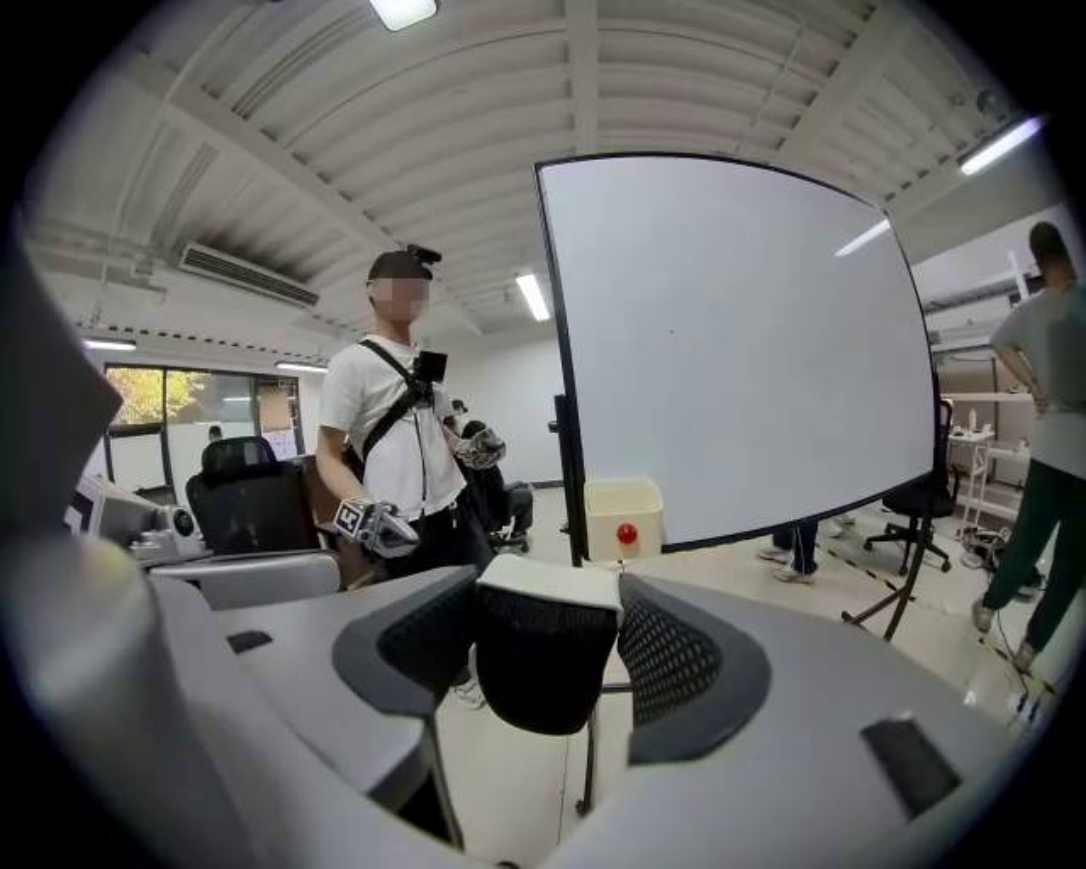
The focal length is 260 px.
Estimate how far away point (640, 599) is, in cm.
8.1
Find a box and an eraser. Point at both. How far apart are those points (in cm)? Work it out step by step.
Box: pixel (623, 513), depth ≈ 37.2 cm
Eraser: pixel (540, 664), depth ≈ 8.4 cm
Offset in the image plane ≈ 12.4 cm
Depth offset = 37.2 - 8.4 = 28.8 cm
Straight-line distance = √(offset in the image plane² + depth offset²) = √(12.4² + 28.8²) = 31.4 cm
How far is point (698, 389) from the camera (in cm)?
43.7
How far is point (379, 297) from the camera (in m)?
0.636
